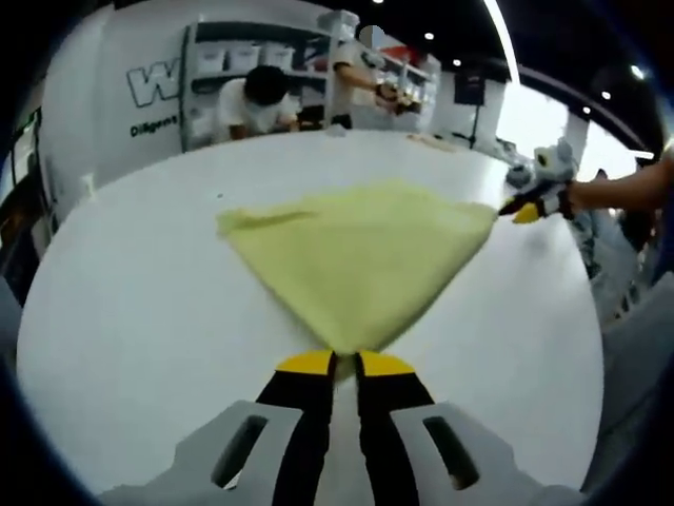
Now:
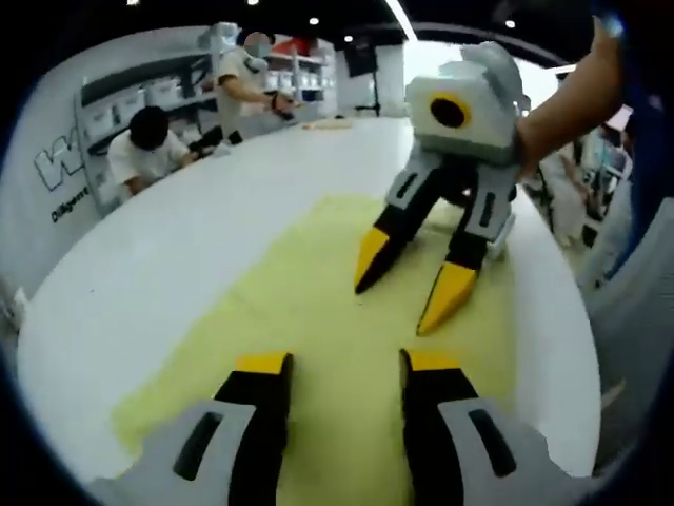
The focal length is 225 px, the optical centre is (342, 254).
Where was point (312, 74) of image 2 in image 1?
[416, 86]
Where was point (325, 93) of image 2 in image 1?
[424, 108]
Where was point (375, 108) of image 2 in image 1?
[470, 139]
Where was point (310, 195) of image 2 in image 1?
[442, 196]
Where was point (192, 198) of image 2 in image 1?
[321, 158]
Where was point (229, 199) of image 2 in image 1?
[367, 172]
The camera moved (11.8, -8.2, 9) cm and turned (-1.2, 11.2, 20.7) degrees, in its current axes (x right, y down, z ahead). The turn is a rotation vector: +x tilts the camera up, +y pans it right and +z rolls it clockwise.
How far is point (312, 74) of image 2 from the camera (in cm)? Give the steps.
In image 1: (416, 86)
Lens distortion: too large to triangulate
Estimated depth ≈ 307.2 cm
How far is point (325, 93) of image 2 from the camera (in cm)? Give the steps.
In image 1: (424, 108)
Lens distortion: too large to triangulate
Estimated depth ≈ 361.4 cm
